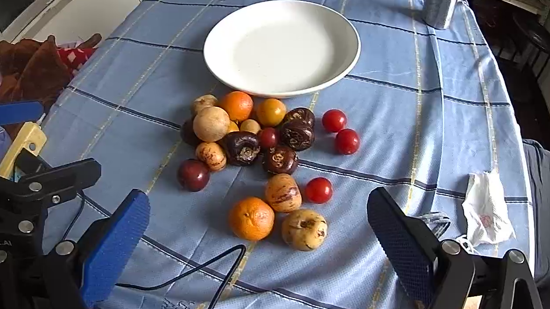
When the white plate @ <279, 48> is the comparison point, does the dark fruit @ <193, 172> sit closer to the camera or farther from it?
Closer.

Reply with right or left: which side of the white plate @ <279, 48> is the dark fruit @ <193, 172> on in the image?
Left.

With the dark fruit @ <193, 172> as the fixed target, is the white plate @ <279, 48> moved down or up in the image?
Down.

